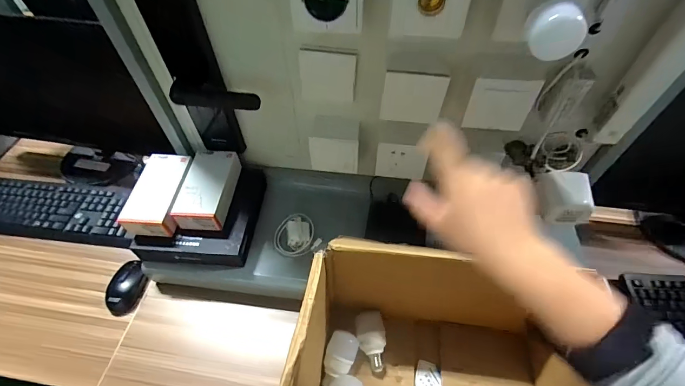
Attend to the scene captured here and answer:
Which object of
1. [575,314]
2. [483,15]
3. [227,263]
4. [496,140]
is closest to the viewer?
[575,314]

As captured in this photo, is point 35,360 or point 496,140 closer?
point 496,140

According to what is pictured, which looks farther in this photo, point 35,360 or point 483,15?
point 35,360

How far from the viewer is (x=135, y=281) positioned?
68.7cm

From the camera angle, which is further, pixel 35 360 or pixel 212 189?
pixel 35 360

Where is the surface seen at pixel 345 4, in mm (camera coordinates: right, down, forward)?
(3, -220, 400)

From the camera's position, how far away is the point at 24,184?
2.802 feet

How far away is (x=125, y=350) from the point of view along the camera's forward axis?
0.636m

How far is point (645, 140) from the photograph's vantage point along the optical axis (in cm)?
106.3

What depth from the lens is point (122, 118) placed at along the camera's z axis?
1.353 metres

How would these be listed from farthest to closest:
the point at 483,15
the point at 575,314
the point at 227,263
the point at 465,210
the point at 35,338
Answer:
the point at 35,338, the point at 227,263, the point at 483,15, the point at 465,210, the point at 575,314

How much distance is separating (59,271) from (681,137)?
1.837 metres

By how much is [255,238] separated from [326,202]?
0.181 m

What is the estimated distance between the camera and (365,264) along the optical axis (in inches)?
23.76

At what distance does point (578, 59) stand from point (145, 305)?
0.850 metres

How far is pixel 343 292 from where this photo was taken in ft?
1.973

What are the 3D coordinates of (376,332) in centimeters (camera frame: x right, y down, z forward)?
(6.0, 24.2, 59.6)

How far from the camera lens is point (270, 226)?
0.783 m

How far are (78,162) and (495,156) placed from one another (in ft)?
3.319

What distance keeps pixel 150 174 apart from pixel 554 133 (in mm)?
739

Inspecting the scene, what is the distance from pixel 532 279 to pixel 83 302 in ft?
4.535

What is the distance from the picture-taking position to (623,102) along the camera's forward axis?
0.467 m

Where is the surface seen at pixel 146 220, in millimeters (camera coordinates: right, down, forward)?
(-338, 47, 589)
